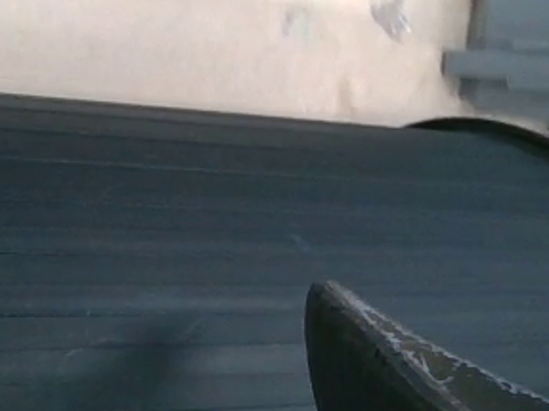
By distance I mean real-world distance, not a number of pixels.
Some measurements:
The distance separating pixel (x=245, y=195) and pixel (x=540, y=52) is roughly 12.7 in.
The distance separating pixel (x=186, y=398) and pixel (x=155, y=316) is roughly 0.8 in.
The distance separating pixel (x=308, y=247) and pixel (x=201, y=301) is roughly 1.5 in.
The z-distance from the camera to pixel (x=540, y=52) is 18.4 in.
